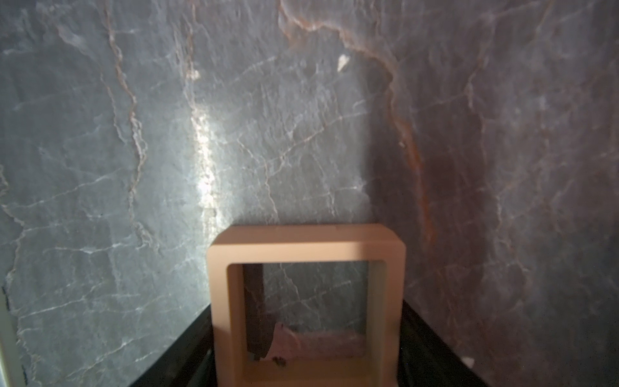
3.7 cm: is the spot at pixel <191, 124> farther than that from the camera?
yes
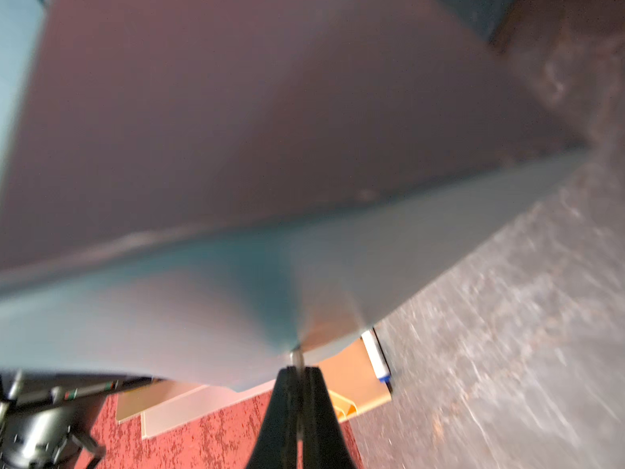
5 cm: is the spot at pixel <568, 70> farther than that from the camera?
yes
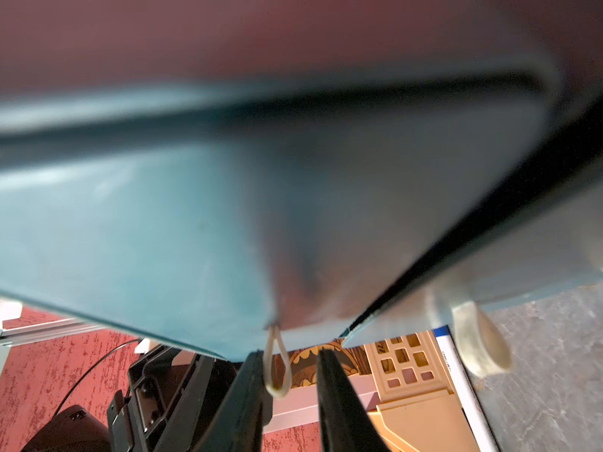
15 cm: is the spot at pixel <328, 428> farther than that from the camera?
no
